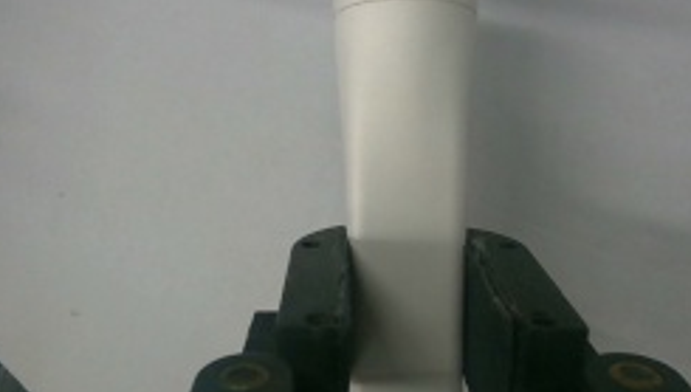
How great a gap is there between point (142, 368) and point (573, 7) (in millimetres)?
154

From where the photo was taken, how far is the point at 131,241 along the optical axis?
19.3cm

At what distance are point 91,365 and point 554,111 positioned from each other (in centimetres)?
16.5

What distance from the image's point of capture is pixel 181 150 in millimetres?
182

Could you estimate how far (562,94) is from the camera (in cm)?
12.1

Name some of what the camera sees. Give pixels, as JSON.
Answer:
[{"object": "white tube", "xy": [407, 190]}]

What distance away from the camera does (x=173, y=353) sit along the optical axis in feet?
0.586

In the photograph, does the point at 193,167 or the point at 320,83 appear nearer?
the point at 320,83

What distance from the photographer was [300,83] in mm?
159

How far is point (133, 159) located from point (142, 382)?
70mm

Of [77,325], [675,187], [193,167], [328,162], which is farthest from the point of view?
[77,325]

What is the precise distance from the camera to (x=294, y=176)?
15.8 cm

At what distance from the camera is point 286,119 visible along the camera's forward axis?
0.528ft

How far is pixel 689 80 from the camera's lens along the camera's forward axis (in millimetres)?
109

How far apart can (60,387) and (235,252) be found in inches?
3.80

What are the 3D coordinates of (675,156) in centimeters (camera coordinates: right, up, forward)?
(5.9, 0.7, 10.9)

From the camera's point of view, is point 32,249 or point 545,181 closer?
point 545,181

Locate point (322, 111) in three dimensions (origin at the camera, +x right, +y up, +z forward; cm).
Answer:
(-0.6, 2.1, 15.5)
